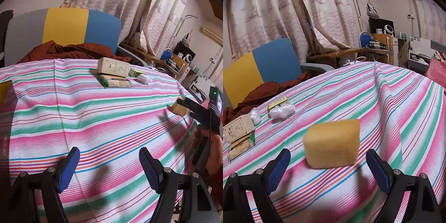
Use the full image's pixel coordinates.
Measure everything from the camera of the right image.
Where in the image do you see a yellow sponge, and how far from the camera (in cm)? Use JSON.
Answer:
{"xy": [332, 143], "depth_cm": 11.8}

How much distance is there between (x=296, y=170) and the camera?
0.140 m

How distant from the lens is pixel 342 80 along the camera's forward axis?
14.89 inches

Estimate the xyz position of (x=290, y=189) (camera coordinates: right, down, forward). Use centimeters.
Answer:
(-6.3, 11.4, 11.4)

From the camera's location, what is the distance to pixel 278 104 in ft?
0.899

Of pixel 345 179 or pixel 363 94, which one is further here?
pixel 363 94

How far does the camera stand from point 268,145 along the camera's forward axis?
0.625 ft

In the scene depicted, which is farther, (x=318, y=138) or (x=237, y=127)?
(x=237, y=127)

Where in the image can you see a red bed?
(445, 68)

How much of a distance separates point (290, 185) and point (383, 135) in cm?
16.7

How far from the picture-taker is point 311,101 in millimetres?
288

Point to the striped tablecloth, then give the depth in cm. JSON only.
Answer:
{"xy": [388, 110], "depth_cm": 17.7}

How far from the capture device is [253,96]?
443 mm

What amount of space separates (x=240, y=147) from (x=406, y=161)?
1.134ft

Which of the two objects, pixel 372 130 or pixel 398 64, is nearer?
pixel 372 130

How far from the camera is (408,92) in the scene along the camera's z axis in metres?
0.262

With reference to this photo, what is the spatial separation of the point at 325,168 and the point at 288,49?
1.038 metres

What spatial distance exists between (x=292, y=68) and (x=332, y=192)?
1.001 metres

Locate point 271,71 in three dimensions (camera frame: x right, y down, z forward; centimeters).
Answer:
(-54.6, -36.4, 77.0)

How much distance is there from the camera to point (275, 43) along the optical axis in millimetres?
732
